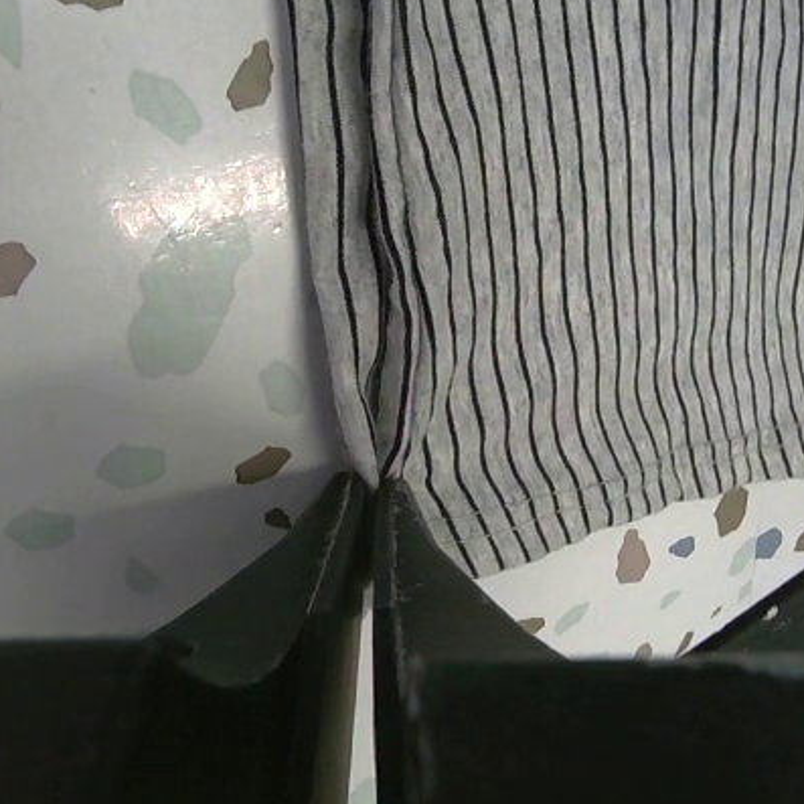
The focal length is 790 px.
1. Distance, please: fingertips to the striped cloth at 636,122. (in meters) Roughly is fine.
0.09
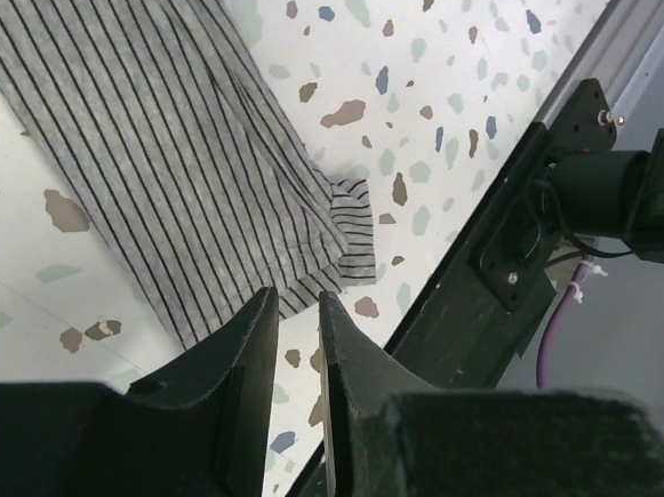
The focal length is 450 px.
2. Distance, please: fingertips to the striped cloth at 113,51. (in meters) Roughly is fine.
0.13
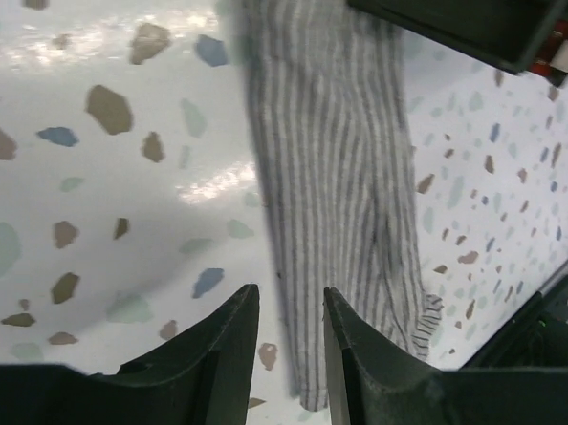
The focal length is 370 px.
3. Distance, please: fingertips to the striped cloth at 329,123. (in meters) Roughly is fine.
0.10
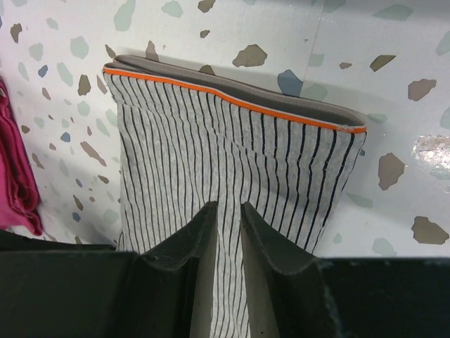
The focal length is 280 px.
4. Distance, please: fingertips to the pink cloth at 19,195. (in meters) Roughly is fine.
0.30
